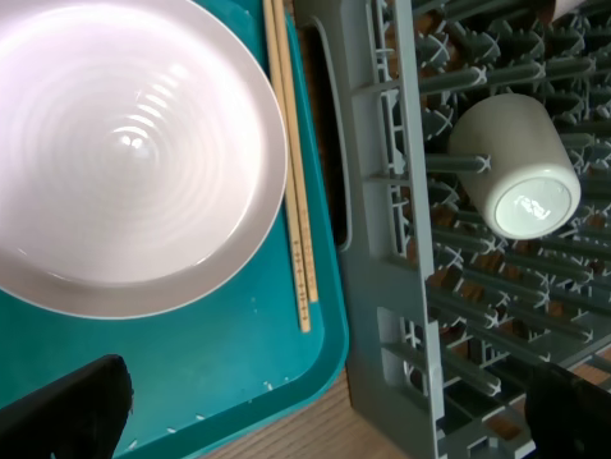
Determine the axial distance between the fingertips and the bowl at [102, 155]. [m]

Estimated 0.162 m.

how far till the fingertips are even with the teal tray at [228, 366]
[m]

Approximately 0.152 m.

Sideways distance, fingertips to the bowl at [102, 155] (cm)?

Should be 13.0 cm to the left.

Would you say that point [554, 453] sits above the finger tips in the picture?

No.

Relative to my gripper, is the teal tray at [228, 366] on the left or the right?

The answer is left.

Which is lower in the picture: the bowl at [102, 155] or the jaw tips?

The jaw tips are lower in the picture.

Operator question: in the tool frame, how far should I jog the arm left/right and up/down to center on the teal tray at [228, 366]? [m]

You'd move 0.072 m to the left and 0.144 m down.

